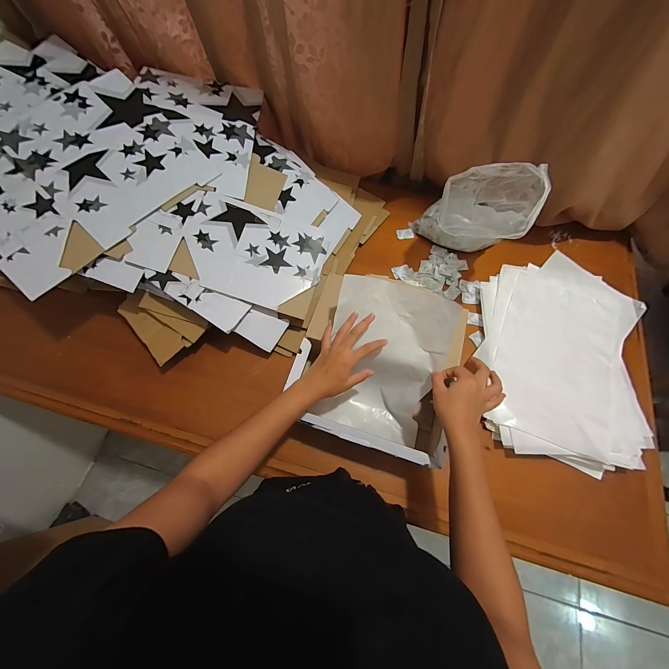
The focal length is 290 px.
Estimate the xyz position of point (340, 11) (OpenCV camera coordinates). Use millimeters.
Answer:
(10, -555, 490)

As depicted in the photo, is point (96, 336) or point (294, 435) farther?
point (96, 336)

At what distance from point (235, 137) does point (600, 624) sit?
6.381ft

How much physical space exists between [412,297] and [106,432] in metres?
1.556

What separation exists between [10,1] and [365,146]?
862 mm

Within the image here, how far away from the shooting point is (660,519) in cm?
49.6

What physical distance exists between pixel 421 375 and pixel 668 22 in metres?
0.545

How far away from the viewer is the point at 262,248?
1.926ft

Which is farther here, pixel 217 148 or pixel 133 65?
pixel 133 65

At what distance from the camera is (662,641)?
1.021 metres

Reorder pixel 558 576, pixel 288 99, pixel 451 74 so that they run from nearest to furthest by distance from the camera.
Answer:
pixel 451 74 → pixel 288 99 → pixel 558 576

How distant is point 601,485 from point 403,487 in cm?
36.0

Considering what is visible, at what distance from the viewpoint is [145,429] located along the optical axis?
57.8 centimetres

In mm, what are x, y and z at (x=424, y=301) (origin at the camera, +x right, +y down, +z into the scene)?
(148, -54, 470)

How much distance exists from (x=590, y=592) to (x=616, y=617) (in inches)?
6.63

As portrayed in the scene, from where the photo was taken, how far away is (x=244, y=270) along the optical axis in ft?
1.874

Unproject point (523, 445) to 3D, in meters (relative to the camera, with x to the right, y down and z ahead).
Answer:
(0.340, 0.199, 0.513)

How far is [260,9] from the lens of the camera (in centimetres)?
51.2

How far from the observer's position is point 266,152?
0.669 meters

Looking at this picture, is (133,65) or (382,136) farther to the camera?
(133,65)

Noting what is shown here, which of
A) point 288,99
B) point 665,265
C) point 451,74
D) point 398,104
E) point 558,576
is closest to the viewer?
point 451,74

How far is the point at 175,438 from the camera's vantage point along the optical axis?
0.573 metres

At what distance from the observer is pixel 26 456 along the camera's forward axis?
1.090 meters
